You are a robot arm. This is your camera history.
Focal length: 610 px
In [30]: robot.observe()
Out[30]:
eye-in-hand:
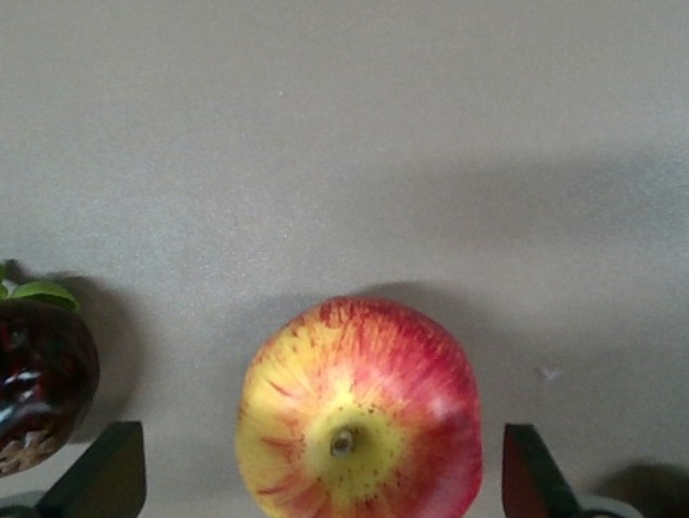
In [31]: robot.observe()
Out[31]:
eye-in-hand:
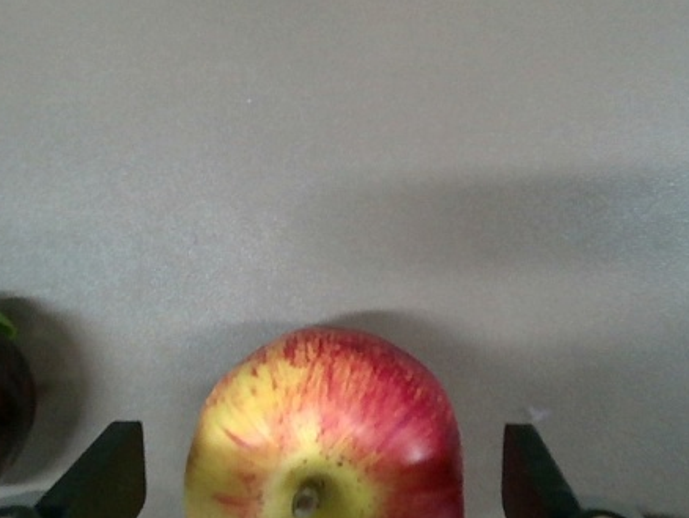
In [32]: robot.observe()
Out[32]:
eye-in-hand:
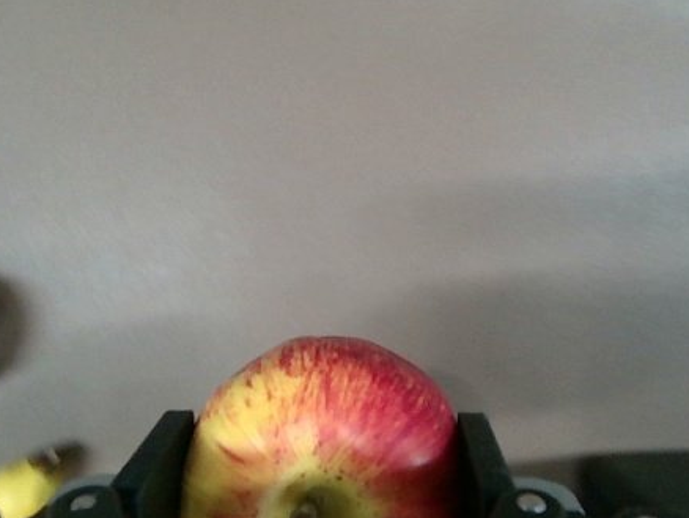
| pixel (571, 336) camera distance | 32.9 centimeters |
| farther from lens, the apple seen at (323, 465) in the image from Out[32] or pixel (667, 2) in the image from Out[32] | Pixel (667, 2) in the image from Out[32] |
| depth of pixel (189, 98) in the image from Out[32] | 32.9 centimeters |
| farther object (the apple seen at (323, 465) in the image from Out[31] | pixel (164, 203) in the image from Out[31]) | Pixel (164, 203) in the image from Out[31] |
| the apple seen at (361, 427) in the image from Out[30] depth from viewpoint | 16.4 centimeters |
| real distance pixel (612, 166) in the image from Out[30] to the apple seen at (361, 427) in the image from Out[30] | 12.7 centimeters |
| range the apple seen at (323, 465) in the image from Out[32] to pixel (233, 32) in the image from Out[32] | 26.2 centimeters |
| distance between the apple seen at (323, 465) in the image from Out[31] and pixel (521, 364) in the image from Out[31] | 8.5 centimeters |
